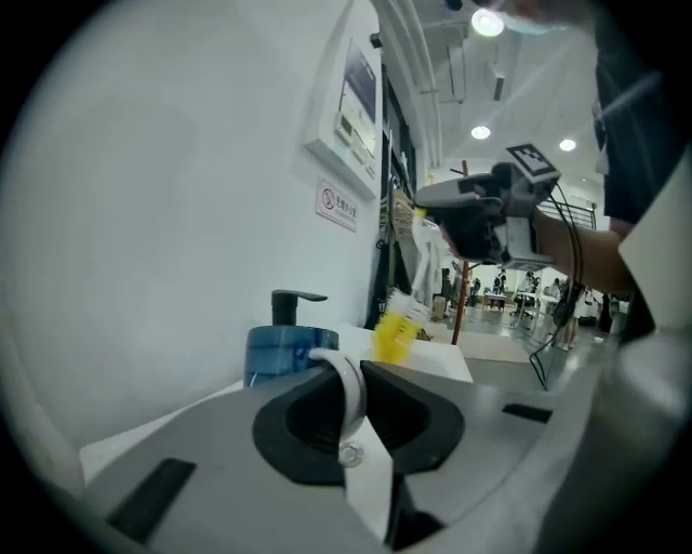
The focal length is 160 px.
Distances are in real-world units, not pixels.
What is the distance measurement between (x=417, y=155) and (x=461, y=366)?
589.9 cm

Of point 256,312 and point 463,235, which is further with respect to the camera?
point 256,312

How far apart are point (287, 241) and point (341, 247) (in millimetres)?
236

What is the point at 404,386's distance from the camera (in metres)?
0.07

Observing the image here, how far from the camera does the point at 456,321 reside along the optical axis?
88.4 centimetres

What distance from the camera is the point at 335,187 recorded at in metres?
0.51

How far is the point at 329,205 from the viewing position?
489 millimetres

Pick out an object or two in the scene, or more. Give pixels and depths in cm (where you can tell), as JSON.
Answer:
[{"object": "blue cup", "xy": [281, 347]}, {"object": "brush", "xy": [394, 334], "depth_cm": 19.8}]

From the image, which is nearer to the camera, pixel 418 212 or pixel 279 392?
pixel 279 392

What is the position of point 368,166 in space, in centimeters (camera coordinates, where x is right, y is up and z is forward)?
(7.9, 46.5, 59.5)

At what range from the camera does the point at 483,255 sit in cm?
17.9

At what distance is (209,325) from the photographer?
0.716 ft

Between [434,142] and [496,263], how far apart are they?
6.04 metres

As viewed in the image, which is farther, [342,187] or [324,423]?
[342,187]

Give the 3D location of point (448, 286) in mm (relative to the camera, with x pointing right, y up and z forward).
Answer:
(2453, -194, 3675)

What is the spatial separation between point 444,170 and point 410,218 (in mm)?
6023

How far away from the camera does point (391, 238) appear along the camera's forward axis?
75.8 cm

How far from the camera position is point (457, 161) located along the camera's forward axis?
417.7cm
